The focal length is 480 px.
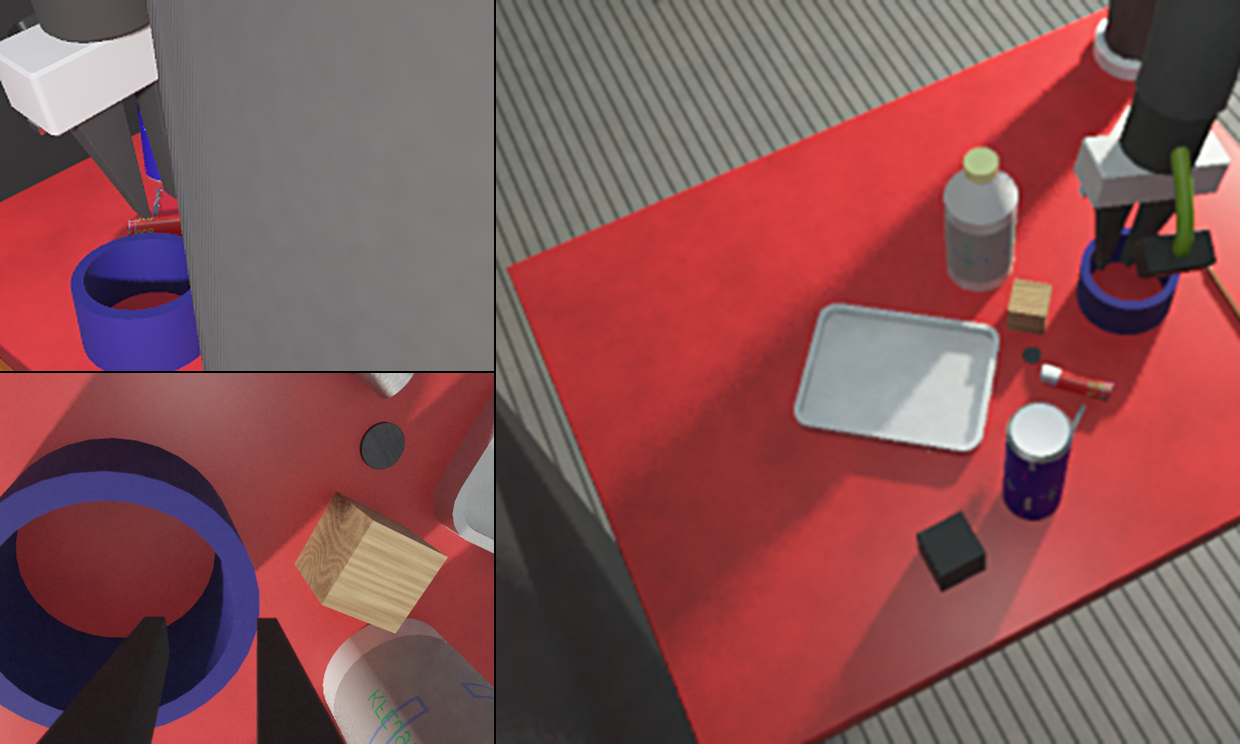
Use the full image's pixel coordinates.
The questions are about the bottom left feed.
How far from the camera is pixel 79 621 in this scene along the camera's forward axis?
0.649 ft

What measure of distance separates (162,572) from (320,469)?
2.99 inches

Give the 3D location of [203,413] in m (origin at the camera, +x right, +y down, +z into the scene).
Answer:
(-0.016, -0.052, 0.173)

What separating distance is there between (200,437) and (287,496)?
0.138 ft

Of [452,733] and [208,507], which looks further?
[452,733]

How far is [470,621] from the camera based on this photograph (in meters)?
0.240

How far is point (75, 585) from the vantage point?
19.1 cm

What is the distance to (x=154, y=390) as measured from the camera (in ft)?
0.548

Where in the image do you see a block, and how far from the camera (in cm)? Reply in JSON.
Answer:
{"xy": [367, 564], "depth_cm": 17.1}

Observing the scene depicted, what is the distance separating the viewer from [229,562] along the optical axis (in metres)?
0.146

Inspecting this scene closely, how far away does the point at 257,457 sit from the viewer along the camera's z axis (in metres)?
0.184

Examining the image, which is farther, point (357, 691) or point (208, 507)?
point (357, 691)

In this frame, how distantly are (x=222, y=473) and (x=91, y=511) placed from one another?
52mm

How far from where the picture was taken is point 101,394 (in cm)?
16.4

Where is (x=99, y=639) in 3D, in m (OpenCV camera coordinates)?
(-0.062, 0.034, 0.200)

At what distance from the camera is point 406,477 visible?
0.200m

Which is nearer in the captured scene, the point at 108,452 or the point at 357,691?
the point at 108,452

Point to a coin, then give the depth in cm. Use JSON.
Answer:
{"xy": [382, 445], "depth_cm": 19.0}

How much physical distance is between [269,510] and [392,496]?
0.053 m
